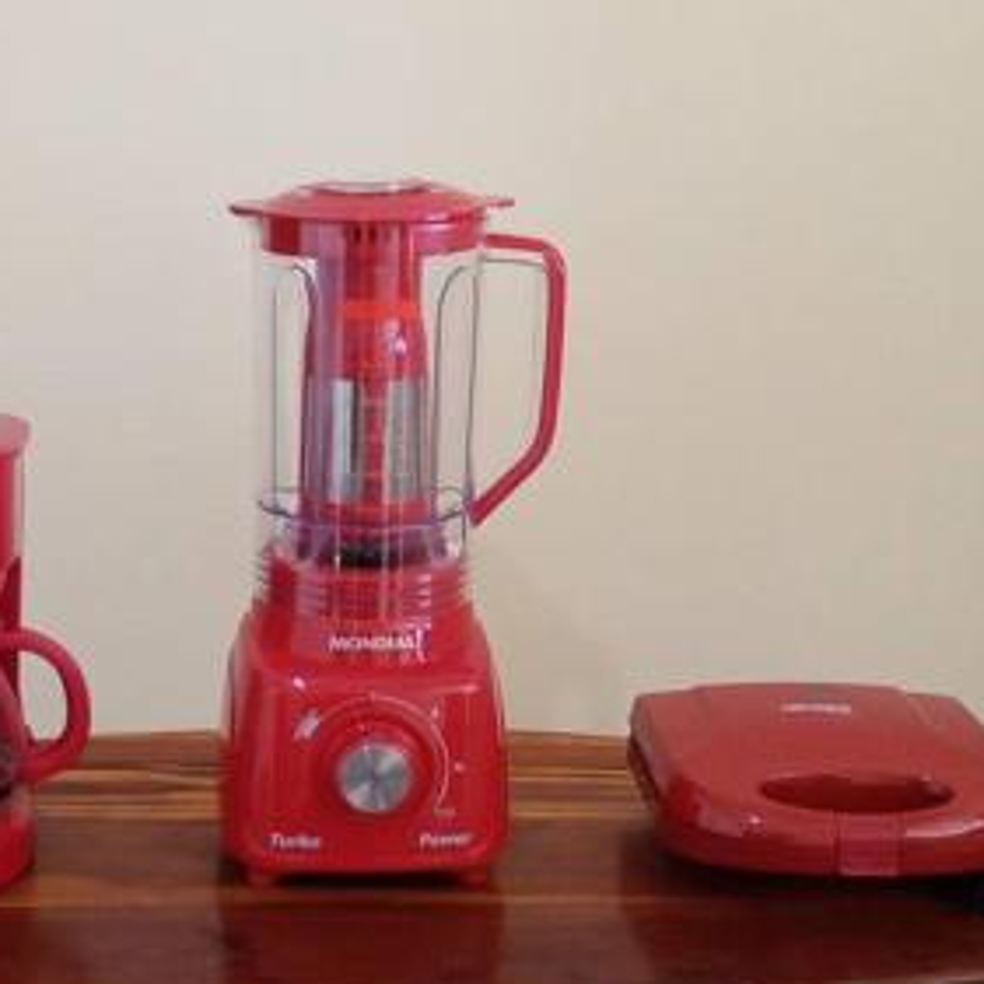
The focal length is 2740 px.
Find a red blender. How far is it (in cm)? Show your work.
Location: (372, 537)
Endpoints: (358, 866), (386, 187)
Apparent size = sqrt((386 - 358)**2 + (866 - 187)**2) = 680 px
Physical size ~ 39.6 cm
Distance from the camera = focal length * physical size / apparent size = 2740 * 39.6 / 680 = 159.6 cm
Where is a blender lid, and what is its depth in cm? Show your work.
Location: (372, 204)
Endpoints: (232, 204), (509, 201)
Apparent size = sqrt((509 - 232)**2 + (204 - 201)**2) = 277 px
Physical size ~ 16.0 cm
Distance from the camera = focal length * physical size / apparent size = 2740 * 16.0 / 277 = 158.3 cm
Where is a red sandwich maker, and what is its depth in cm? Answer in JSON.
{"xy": [831, 782], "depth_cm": 162.6}
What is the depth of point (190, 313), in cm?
197.6
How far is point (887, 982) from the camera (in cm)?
149.3
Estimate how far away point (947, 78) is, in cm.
193.8
